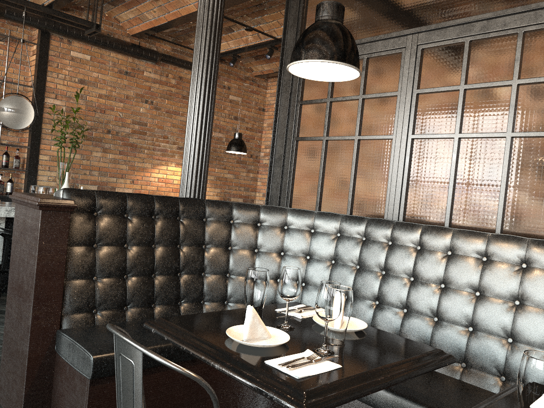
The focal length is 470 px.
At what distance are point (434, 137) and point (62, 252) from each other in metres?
2.29

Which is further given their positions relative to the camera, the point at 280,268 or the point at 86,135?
the point at 86,135

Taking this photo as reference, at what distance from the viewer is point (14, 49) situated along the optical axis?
21.5 feet

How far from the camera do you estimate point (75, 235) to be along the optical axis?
2.48 metres

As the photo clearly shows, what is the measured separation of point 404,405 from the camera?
1.95 meters

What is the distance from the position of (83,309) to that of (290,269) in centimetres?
126

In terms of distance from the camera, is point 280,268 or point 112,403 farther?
point 280,268

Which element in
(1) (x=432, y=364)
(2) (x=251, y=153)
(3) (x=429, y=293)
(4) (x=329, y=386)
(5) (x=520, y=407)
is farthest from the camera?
(2) (x=251, y=153)

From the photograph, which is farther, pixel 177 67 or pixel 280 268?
pixel 177 67

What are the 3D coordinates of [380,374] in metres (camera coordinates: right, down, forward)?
(0.35, 0.55, 1.52)

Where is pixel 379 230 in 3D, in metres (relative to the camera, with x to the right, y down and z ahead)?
(0.63, 0.15, 2.77)

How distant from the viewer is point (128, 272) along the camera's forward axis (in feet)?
8.77

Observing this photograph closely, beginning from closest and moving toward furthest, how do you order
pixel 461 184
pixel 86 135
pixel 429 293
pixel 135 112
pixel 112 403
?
pixel 112 403, pixel 429 293, pixel 461 184, pixel 86 135, pixel 135 112

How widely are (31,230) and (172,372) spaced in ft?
3.29

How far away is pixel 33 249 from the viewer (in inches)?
90.9

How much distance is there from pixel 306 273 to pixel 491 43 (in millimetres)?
1786

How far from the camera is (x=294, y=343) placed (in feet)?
5.59

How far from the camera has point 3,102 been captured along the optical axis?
4688mm

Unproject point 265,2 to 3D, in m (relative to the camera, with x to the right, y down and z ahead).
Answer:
(-0.08, -2.56, 6.00)

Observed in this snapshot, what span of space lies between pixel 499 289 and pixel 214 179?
6.74 meters

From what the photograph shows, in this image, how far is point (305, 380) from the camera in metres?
1.37

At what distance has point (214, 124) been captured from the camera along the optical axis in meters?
8.47

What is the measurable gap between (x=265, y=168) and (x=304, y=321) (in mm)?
7232
